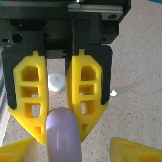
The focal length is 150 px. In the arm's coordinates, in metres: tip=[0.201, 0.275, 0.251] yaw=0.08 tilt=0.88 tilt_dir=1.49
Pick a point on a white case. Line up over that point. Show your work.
White case: pixel (56, 82)
Going straight down, the gripper lands at: (73, 145)
Gap right in the picture ≈ 0.003 m
Gap up in the picture ≈ 0.151 m
Picture right, in the arm's axes = (cos(yaw), sin(yaw)) = (cos(0.08), sin(0.08)) = (0.997, 0.080)
Picture up, in the arm's axes = (-sin(yaw), cos(yaw)) = (-0.080, 0.997)
Move = gap right × picture right + gap up × picture up = 0.003 × (0.997, 0.080) + 0.151 × (-0.080, 0.997) = (-0.009, 0.151) m
Goal = tip + move = (0.201, 0.275) + (-0.009, 0.151) = (0.192, 0.426) m
Distance to move = √((-0.009)² + 0.151²) = 0.151 m
Already lined up (within 0.02 m)? 0.151 ≥ 0.02, so no
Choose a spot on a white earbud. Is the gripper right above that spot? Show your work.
White earbud: pixel (113, 93)
Going straight down, the gripper lands at: (73, 145)
Gap right in the picture ≈ 0.148 m
Gap up in the picture ≈ 0.137 m
Picture right, in the arm's axes = (cos(yaw), sin(yaw)) = (cos(0.08), sin(0.08)) = (0.997, 0.080)
Picture up, in the arm's axes = (-sin(yaw), cos(yaw)) = (-0.080, 0.997)
Move = gap right × picture right + gap up × picture up = 0.148 × (0.997, 0.080) + 0.137 × (-0.080, 0.997) = (0.137, 0.148) m
Goal = tip + move = (0.201, 0.275) + (0.137, 0.148) = (0.338, 0.423) m
Distance to move = √(0.137² + 0.148²) = 0.202 m
Lined up (within 0.02 m)? 0.202 ≥ 0.02, so no
